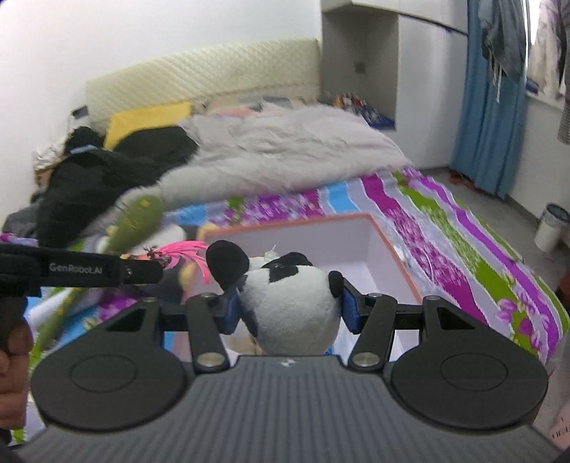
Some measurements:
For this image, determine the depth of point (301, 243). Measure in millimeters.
482 millimeters, roughly.
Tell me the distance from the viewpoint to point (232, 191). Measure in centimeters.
I'd estimate 69.0 centimeters.
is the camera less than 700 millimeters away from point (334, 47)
No.
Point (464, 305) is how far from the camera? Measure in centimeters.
37.8 centimeters from the camera.
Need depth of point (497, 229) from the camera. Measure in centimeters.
It's roughly 140.8 centimeters from the lens.
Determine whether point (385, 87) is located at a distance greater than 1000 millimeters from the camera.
Yes.
